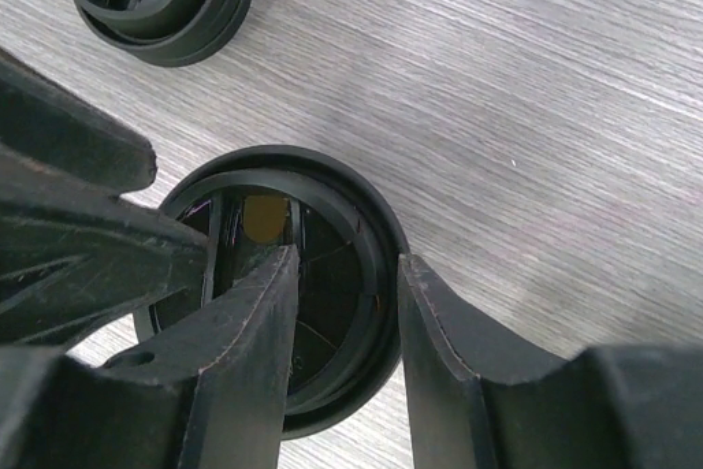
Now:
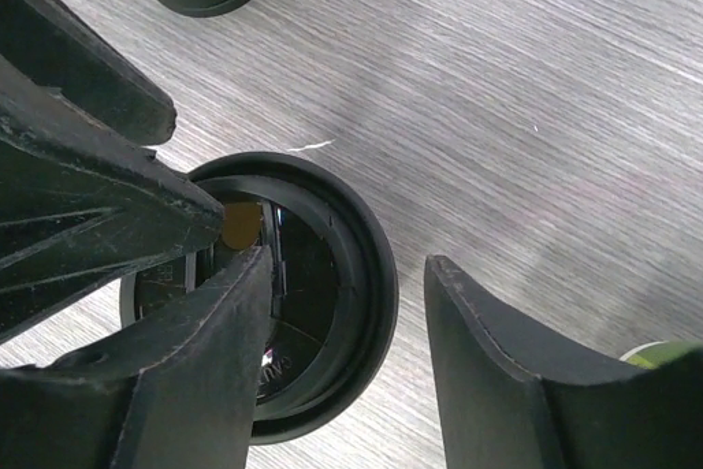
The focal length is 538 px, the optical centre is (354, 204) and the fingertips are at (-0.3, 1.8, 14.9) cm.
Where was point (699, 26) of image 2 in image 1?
[667, 53]
